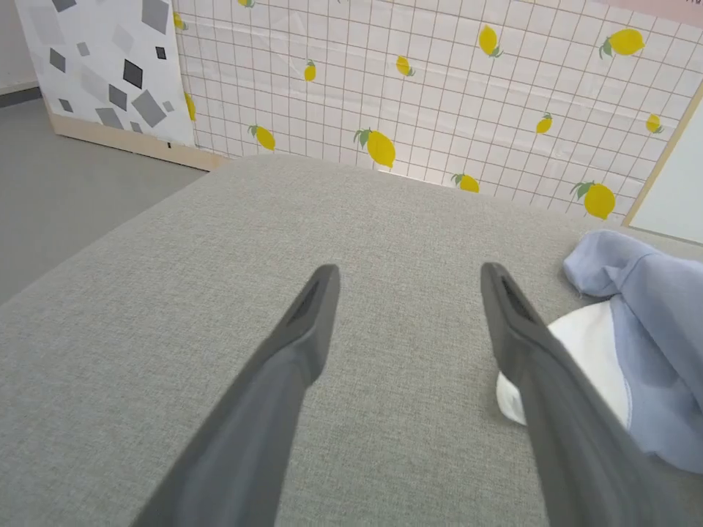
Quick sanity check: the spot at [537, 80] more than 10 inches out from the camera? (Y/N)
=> Y
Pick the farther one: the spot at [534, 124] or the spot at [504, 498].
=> the spot at [534, 124]
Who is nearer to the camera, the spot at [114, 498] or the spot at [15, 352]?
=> the spot at [114, 498]
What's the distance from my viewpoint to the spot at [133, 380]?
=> 8.7 inches
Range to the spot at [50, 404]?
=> 8.3 inches
